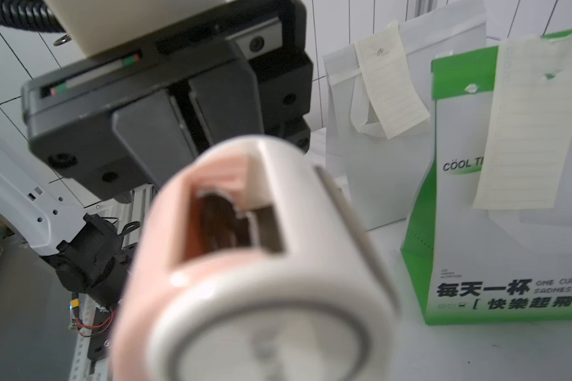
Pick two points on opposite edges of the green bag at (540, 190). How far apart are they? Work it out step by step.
Actual size ≈ 27.1 cm
Opposite edges: (540, 37), (540, 320)
Size in pixels = 320 - 37 = 283 px
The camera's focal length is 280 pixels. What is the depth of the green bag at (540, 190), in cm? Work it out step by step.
Depth = focal length * actual size / size in pixels = 280 * 27.1 / 283 = 26.8 cm
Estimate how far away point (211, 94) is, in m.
0.091
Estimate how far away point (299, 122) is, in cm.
14.1
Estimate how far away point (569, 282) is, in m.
0.281
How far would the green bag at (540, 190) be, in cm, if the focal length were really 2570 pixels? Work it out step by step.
Depth = focal length * actual size / size in pixels = 2570 * 27.1 / 283 = 246.1 cm
